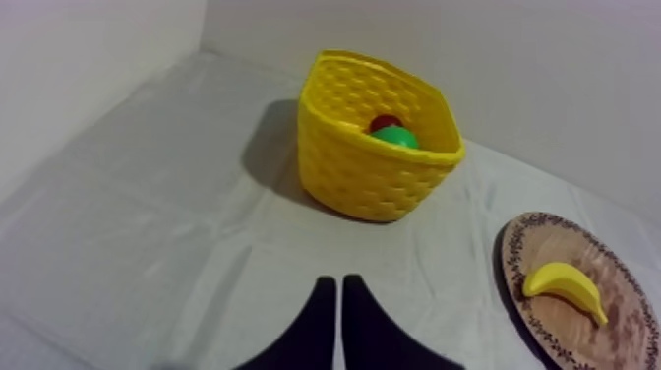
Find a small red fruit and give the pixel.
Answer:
[386,123]

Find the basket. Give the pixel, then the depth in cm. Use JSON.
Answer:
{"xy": [364, 148], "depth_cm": 33.6}

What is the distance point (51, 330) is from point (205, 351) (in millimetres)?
128

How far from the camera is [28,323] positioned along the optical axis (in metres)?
0.218

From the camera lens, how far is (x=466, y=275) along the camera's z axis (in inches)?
15.26

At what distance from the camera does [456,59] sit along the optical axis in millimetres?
599

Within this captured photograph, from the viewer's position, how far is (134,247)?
0.307 m

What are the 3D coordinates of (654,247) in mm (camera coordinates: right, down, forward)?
(670, 122, 566)

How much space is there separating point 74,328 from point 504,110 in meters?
0.695

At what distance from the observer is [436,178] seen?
37.5 centimetres

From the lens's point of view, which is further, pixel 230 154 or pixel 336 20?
pixel 336 20

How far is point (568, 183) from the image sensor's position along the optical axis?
0.654 meters

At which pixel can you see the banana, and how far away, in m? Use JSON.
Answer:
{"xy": [566, 287], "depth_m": 0.383}

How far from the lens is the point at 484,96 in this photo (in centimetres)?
62.3

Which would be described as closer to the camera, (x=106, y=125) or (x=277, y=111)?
(x=106, y=125)

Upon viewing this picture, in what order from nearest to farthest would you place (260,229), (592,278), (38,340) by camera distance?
(38,340), (260,229), (592,278)

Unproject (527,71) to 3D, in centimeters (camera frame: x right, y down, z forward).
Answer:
(34.7, -20.6, 58.2)

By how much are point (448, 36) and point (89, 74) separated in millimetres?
546

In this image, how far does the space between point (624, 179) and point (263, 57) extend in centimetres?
78.5

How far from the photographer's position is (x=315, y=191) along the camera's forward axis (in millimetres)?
401
